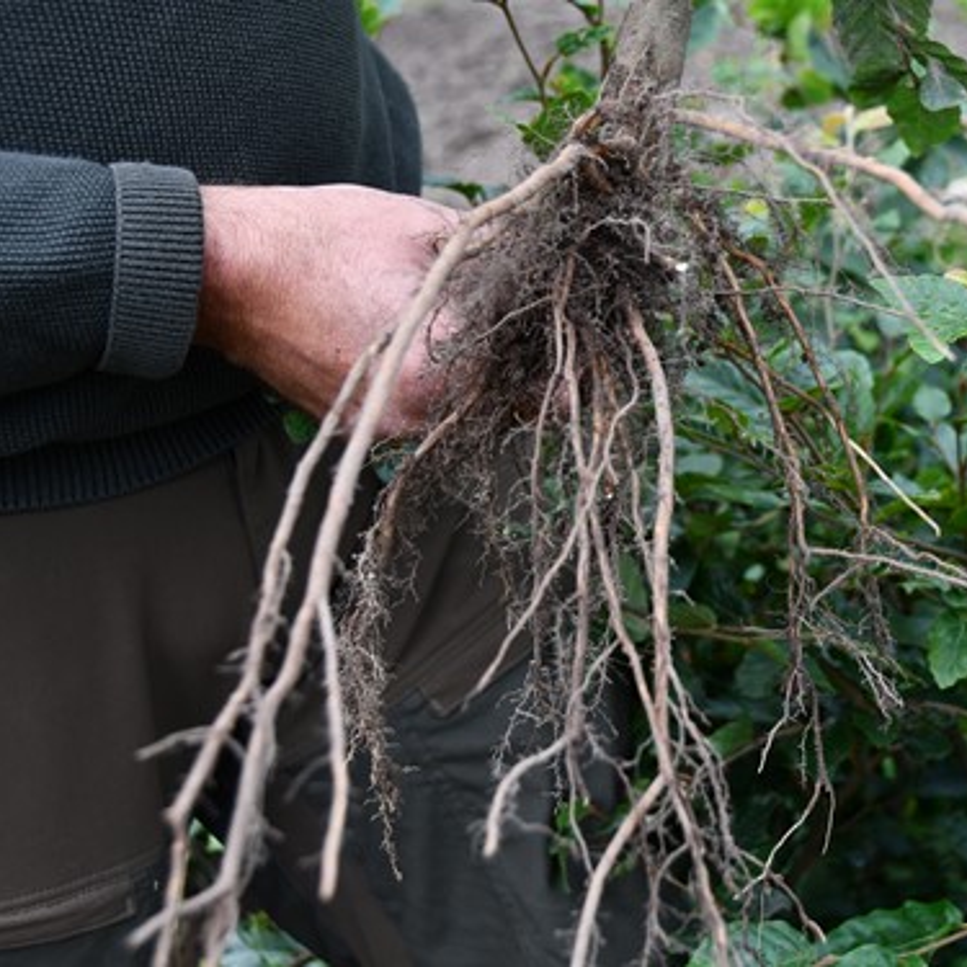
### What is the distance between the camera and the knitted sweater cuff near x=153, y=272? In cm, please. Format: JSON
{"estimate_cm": 118.5}

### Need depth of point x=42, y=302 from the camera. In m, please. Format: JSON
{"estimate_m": 1.174}

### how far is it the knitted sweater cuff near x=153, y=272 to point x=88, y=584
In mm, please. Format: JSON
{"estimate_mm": 204}

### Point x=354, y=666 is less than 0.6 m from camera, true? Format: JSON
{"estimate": false}

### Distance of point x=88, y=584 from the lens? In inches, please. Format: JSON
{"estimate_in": 51.8}

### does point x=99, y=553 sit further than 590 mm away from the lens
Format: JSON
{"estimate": true}

